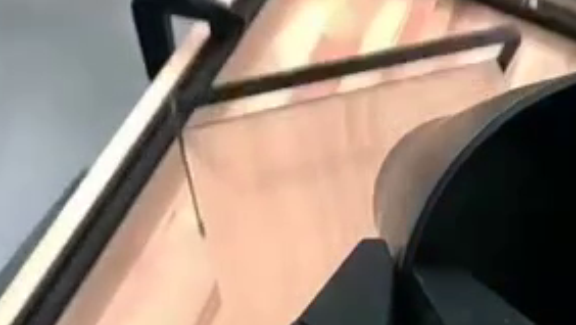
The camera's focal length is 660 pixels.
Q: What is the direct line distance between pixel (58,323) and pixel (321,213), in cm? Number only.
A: 23.0
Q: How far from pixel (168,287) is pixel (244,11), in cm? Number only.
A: 25.3
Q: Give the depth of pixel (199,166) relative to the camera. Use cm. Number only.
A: 36.2
